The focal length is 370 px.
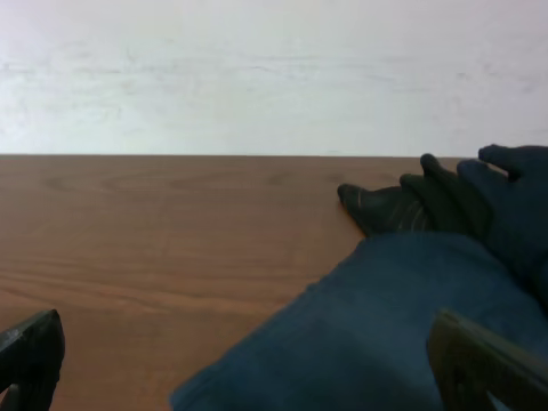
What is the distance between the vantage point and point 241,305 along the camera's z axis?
12.91 inches

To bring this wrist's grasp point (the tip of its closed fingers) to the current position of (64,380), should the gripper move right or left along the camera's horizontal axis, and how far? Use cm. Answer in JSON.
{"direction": "left", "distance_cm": 14.4}

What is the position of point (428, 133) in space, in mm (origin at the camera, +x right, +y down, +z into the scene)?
(235, -111, 585)

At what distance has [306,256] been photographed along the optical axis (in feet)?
1.278

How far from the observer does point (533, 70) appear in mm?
541

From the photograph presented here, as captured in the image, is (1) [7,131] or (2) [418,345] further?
(1) [7,131]

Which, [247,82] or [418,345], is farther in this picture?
[247,82]

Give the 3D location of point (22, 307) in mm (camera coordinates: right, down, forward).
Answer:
(-227, 92, 314)

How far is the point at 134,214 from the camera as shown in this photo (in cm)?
45.0

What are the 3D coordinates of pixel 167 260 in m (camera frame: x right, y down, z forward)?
(-0.111, 0.057, 0.377)

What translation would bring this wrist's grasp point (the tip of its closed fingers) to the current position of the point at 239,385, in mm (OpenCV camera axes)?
(-17, 92, 165)

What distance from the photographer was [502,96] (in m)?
0.558

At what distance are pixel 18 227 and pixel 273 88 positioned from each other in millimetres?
387

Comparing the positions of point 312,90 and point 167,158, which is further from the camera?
point 167,158

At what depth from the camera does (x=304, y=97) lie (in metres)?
0.557

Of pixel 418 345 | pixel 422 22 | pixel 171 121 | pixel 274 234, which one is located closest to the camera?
pixel 418 345

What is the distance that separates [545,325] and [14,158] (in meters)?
0.726

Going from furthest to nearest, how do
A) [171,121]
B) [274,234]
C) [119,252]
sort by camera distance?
[171,121] > [274,234] > [119,252]

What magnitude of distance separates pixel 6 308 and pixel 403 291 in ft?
1.146

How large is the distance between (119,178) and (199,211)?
0.532 ft

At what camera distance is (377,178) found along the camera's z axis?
21.36 inches

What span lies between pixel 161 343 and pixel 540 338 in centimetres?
27.4

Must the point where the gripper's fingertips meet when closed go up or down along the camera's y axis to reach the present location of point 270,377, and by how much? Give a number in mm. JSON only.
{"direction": "down", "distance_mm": 88}

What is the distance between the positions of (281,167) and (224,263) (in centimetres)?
23.4

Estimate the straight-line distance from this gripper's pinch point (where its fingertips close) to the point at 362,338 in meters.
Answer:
0.222

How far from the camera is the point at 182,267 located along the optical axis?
1.204 ft

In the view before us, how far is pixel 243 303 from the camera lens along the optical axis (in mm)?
331
